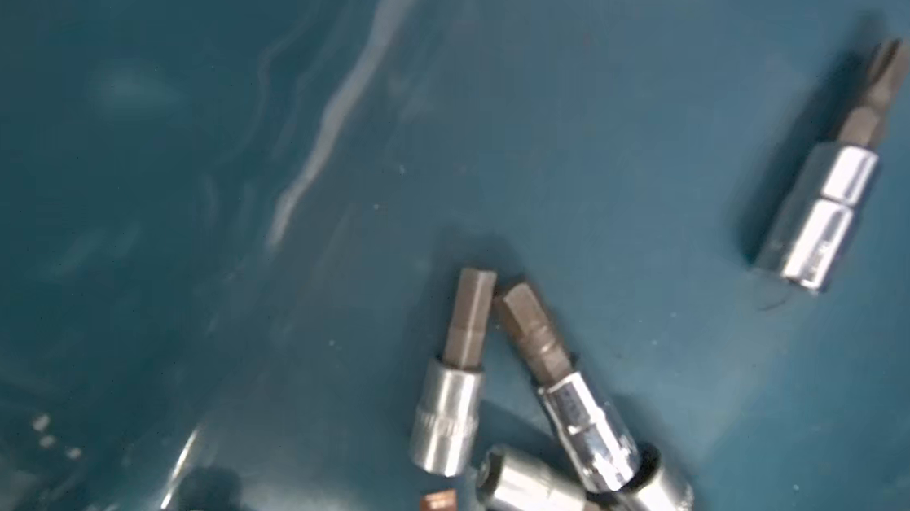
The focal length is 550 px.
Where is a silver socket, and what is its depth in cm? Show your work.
Pixel: (452, 388)
Opposite edges: (433, 474), (458, 368)
Size in pixels = √((458 − 433)² + (474 − 368)²) = 109 px
Physical size ≈ 1.9 cm
Depth = focal length × physical size / size in pixels = 550 × 1.9 / 109 = 9.6 cm
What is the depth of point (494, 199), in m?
0.089
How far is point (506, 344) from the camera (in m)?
0.096
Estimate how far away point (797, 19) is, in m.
0.086
